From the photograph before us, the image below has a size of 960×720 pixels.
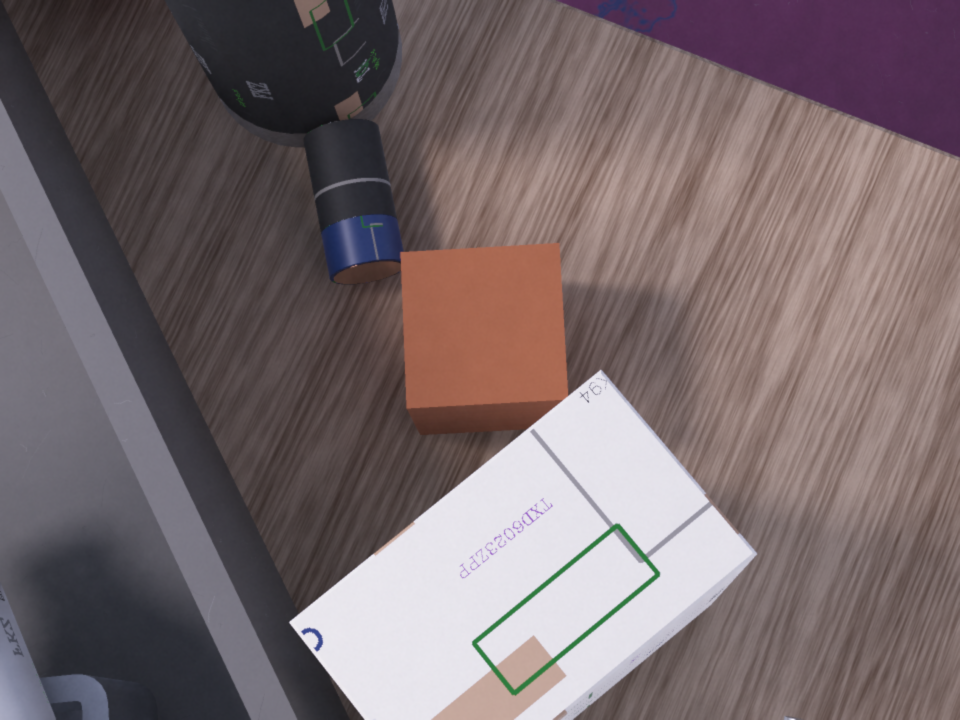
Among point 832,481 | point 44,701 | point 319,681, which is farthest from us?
point 832,481

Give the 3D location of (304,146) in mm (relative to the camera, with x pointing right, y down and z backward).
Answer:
(-59, -72, -624)

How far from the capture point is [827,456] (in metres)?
0.609

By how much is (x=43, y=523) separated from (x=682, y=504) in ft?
0.849

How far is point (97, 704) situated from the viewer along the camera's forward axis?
0.538 m

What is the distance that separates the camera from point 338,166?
0.611m

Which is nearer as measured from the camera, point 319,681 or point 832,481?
point 319,681

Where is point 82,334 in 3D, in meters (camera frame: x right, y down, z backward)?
(-0.109, -0.007, -0.506)

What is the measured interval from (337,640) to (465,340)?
152mm

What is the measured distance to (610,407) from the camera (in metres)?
0.450

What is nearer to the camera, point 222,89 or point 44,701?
point 44,701

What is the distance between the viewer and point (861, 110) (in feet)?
4.728

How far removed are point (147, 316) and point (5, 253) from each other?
63mm

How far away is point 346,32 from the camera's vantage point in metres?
0.564

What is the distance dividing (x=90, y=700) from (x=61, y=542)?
8.8 cm

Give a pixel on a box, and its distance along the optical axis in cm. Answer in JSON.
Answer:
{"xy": [531, 576], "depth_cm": 44.3}

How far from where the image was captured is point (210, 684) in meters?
0.601

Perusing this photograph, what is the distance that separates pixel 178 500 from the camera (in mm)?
496
